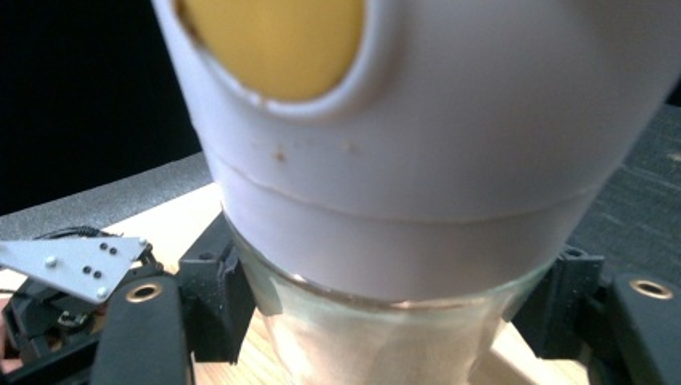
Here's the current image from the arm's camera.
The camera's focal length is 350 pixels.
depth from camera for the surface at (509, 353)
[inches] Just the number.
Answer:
12
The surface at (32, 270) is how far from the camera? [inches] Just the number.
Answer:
8
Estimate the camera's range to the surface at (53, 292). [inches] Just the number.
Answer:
9
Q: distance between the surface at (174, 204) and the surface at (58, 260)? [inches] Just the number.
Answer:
9
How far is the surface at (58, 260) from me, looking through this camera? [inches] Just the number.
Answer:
8
